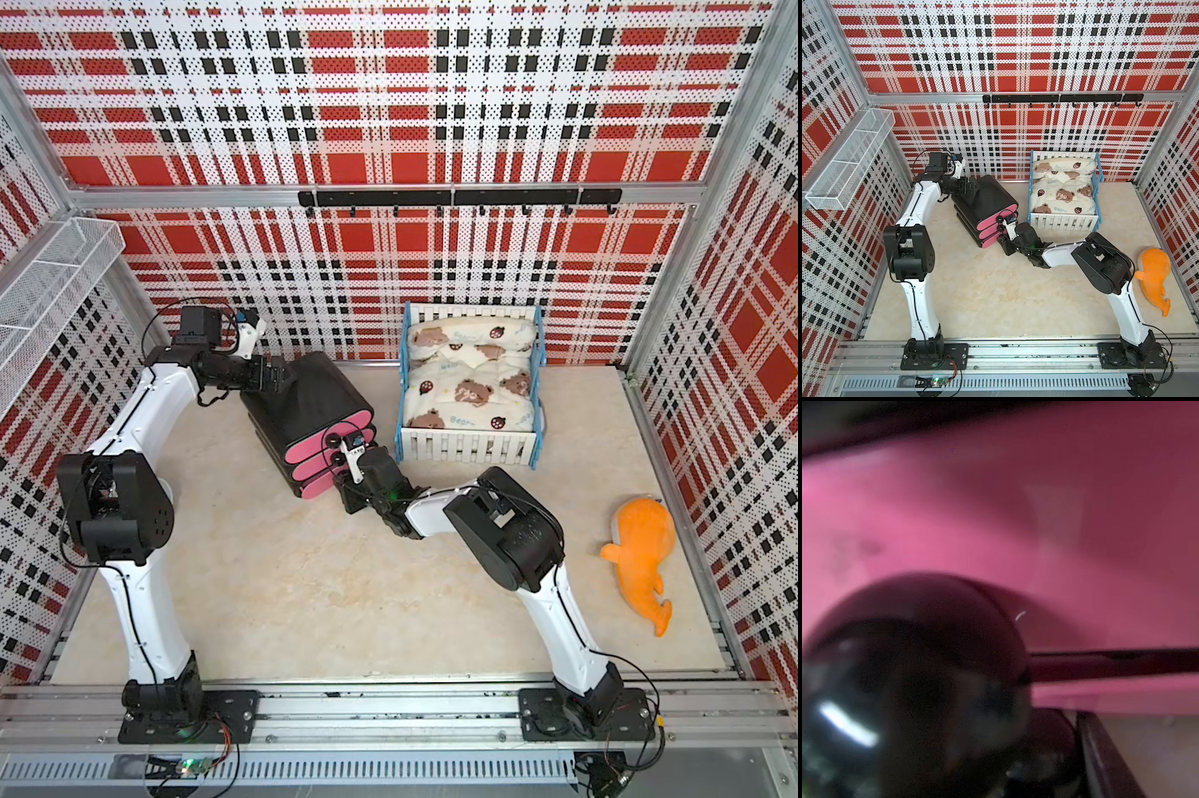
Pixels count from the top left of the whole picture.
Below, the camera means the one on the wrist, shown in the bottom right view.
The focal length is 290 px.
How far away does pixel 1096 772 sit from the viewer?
0.072m

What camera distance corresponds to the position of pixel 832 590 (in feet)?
0.180

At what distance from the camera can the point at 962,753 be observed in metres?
0.043

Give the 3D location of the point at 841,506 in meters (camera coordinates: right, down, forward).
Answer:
(-0.023, -0.013, 0.043)

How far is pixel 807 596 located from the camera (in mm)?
57

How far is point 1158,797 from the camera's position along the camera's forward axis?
10.0 cm

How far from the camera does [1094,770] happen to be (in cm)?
7.3

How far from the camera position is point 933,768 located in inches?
1.63

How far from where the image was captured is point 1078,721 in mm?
90

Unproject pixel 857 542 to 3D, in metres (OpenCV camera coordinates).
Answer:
(-0.022, -0.009, 0.047)
